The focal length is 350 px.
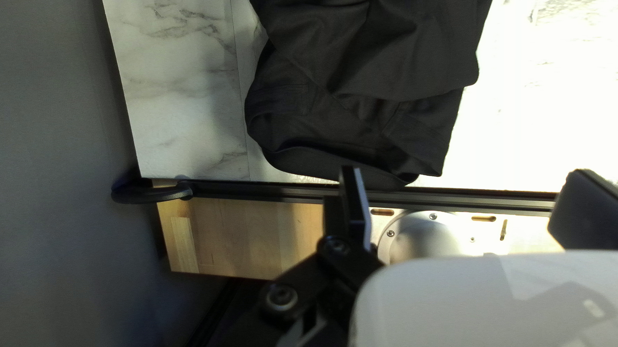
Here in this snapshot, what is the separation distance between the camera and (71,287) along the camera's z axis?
420mm

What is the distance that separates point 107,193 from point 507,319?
1.661ft

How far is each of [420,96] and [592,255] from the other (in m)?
0.29

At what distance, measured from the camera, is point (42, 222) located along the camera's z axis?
1.244ft

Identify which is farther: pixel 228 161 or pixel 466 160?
pixel 228 161

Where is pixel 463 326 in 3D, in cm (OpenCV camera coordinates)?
(2.8, 2.6, 6.3)

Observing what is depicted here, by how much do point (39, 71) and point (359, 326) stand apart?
443 millimetres

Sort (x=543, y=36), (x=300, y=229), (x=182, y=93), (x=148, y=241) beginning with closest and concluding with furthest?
(x=543, y=36), (x=182, y=93), (x=300, y=229), (x=148, y=241)

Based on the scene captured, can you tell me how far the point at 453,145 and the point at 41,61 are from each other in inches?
17.89

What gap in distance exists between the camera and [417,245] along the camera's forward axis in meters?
0.36

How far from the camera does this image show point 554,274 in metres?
0.07

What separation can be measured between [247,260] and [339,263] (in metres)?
0.44

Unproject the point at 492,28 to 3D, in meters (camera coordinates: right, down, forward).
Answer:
(0.181, -0.153, 0.345)

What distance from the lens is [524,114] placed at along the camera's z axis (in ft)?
1.21

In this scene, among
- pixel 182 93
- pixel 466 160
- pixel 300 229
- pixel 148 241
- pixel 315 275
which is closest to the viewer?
pixel 315 275

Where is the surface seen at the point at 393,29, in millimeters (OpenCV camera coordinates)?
(78, -144, 326)

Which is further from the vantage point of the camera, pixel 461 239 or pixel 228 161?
pixel 228 161

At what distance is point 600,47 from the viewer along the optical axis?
33.4 cm

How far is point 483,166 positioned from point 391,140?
12.1cm

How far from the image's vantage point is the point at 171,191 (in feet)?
1.46

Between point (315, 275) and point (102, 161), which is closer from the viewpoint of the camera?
point (315, 275)

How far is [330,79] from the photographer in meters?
0.36

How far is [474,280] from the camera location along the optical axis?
7.2cm
